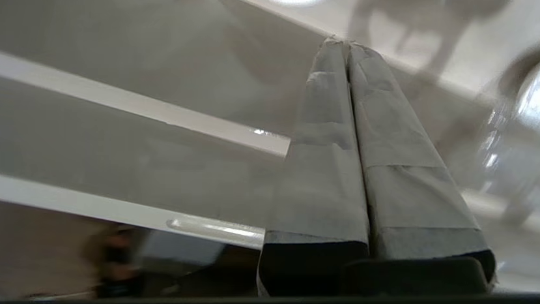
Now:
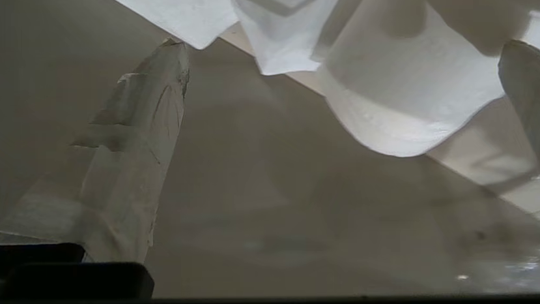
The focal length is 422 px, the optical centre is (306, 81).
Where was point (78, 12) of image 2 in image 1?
out of view
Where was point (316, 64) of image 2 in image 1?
out of view
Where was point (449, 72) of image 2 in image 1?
out of view
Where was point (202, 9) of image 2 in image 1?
out of view
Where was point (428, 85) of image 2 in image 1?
out of view
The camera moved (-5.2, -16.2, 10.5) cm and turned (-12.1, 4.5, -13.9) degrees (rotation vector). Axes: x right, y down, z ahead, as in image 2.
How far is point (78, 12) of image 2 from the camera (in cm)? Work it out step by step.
Match in image 1: out of view, so can't triangulate
Depth: about 16.3 cm
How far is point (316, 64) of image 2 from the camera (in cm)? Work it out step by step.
Match in image 1: out of view, so can't triangulate
Depth: about 21.0 cm
